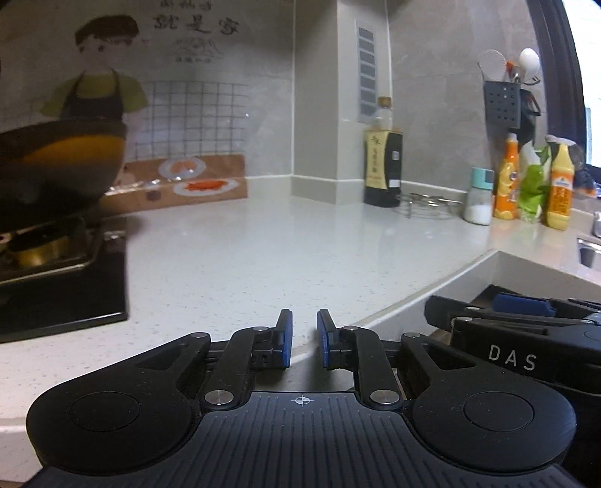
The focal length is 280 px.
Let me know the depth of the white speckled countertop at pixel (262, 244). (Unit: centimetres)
roughly 35.1 cm
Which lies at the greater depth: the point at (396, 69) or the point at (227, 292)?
the point at (396, 69)
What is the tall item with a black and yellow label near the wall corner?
A bottle.
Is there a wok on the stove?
Yes, there is.
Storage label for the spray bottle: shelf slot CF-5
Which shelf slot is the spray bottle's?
Slot CF-5.
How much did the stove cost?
The photo can't show what the stove cost.
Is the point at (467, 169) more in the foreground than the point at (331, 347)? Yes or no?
no
